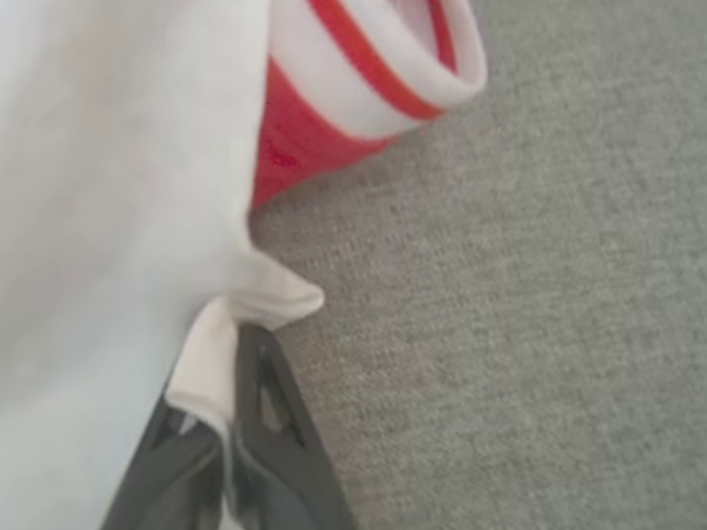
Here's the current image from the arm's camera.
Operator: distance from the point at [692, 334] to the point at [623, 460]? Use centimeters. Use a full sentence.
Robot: Measured point to point, the point at [692, 334] and the point at [623, 460] are 2.6 centimetres apart.
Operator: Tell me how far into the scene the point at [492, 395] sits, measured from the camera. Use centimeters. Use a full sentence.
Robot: The camera sees the point at [492, 395] at a depth of 11.0 centimetres.
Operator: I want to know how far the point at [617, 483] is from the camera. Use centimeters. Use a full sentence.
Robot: The point at [617, 483] has a depth from the camera of 10.7 centimetres.
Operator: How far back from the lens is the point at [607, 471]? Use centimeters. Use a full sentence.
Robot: The distance between the lens and the point at [607, 471] is 10.7 centimetres.
